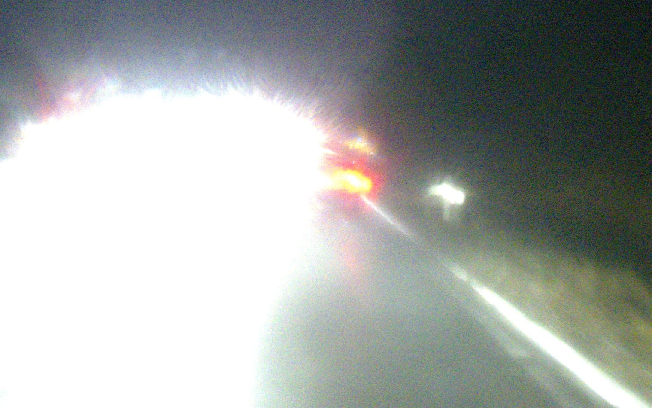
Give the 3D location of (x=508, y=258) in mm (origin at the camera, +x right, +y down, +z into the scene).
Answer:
(2001, 594, 16141)

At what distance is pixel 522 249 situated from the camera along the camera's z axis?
1804 centimetres

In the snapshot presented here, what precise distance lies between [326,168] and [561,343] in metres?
17.7

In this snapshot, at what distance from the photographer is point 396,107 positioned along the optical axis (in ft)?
225

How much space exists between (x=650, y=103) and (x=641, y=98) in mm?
241

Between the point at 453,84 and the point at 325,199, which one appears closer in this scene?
the point at 325,199

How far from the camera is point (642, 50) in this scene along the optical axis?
3678 cm

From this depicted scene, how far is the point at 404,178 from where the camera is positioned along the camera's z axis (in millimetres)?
28610

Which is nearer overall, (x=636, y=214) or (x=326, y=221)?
(x=326, y=221)

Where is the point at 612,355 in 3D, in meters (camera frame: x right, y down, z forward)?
(1.89, 0.99, 9.71)

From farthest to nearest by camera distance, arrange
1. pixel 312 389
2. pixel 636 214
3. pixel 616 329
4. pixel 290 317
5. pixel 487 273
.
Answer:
pixel 636 214
pixel 487 273
pixel 290 317
pixel 616 329
pixel 312 389

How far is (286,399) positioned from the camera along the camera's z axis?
880 cm

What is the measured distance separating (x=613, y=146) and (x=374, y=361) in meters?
26.9

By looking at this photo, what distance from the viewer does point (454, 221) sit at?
88.3ft

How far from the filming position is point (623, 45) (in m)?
36.5

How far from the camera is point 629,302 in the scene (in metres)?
11.8

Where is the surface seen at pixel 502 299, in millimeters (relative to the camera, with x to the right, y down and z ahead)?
(1789, 965, 14916)

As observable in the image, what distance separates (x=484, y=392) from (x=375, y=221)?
64.4 ft

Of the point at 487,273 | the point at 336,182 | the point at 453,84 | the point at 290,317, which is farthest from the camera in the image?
the point at 453,84

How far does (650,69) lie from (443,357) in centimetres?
2747

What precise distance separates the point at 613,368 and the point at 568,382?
1.87ft

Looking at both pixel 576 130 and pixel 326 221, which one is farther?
pixel 576 130

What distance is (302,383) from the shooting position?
9438mm
